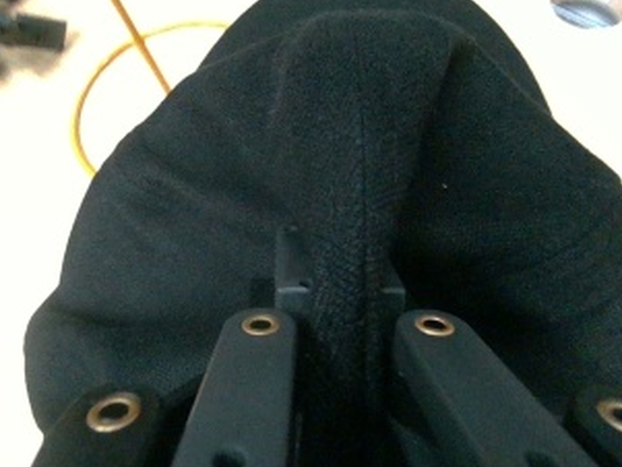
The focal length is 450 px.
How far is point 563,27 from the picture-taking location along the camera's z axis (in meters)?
0.318

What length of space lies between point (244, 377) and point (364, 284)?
0.030 meters

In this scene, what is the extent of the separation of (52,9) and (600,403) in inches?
18.66

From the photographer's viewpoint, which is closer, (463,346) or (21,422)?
(463,346)

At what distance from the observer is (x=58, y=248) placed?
0.285 m

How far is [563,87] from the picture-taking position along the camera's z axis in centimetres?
29.9

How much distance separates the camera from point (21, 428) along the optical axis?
0.795ft

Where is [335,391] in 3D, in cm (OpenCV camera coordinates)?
(0.4, 2.8, 8.0)

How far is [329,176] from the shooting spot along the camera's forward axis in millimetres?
90

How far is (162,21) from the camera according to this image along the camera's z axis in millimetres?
359

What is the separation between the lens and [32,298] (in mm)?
273

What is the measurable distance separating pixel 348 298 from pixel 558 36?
1.041ft

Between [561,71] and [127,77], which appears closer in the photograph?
[561,71]

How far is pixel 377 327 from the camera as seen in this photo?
8.2 cm

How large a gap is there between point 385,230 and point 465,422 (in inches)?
1.52

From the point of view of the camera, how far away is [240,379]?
2.46 inches

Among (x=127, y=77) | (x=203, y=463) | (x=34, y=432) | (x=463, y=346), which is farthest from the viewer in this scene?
(x=127, y=77)

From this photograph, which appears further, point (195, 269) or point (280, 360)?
point (195, 269)

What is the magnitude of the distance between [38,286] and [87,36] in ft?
0.717

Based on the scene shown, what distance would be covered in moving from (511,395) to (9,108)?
0.404m

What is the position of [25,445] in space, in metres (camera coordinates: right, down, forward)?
(-0.161, 0.120, 0.239)

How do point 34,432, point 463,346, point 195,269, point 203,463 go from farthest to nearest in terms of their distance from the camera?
point 34,432 > point 195,269 > point 463,346 > point 203,463

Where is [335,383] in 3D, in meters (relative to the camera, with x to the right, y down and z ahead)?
(0.004, 0.027, 0.080)
